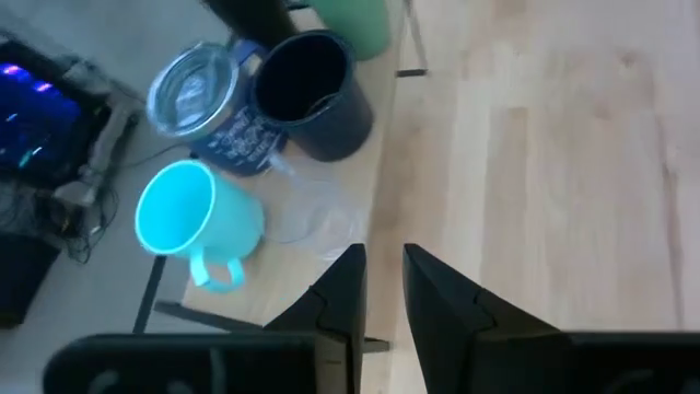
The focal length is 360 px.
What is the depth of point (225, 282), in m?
0.33
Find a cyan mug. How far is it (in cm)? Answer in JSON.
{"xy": [195, 208], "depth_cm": 35.7}
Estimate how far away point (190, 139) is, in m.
0.33
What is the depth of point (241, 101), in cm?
32.5
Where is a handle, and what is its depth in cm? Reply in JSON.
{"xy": [202, 279], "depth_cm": 29.0}
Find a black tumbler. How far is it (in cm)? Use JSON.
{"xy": [310, 100], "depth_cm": 37.7}
